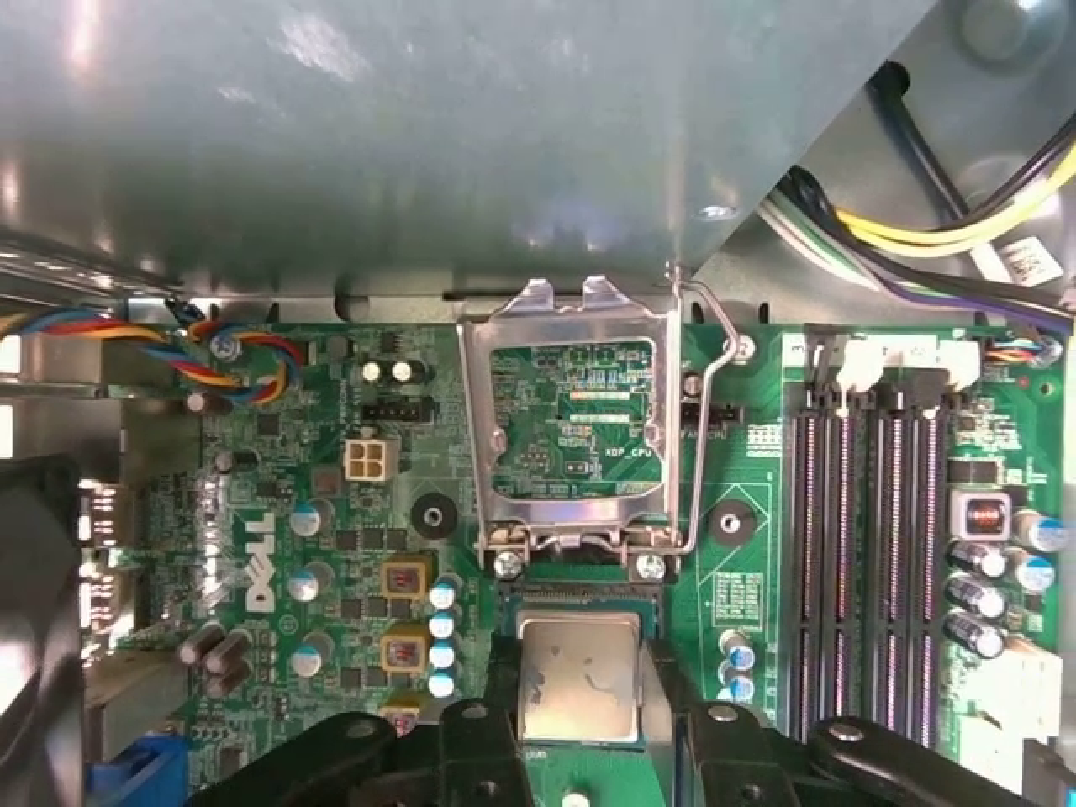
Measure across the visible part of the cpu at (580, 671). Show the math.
Actual size ~ 3.4 cm
Edge pixels: (580, 612), (580, 743)
Size in the image = 743 - 612 = 131 px
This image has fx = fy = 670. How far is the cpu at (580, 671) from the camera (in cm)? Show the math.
Distance from the camera = focal length * actual size / size in the image = 670 * 3.4 / 131 = 17.4 cm
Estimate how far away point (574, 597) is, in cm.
16.6
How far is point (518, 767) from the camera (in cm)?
9.1
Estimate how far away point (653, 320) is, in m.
0.140
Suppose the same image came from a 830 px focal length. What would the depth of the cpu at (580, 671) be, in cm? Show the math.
Distance from the camera = focal length * actual size / size in the image = 830 * 3.4 / 131 = 21.5 cm
